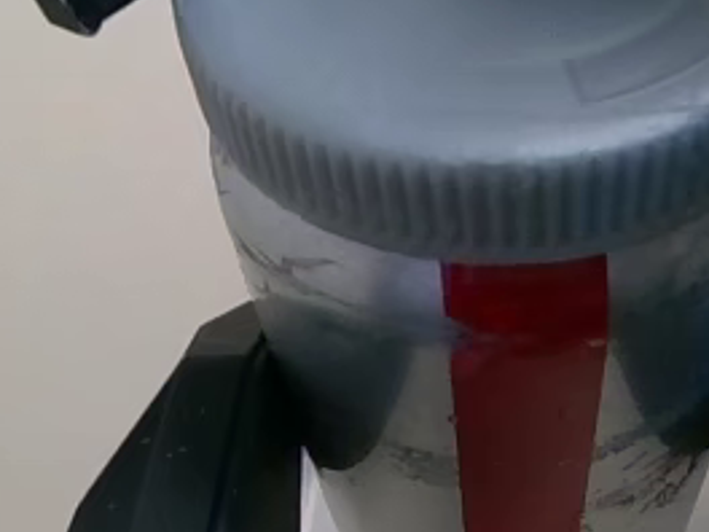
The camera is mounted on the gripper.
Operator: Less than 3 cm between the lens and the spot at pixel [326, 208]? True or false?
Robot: false
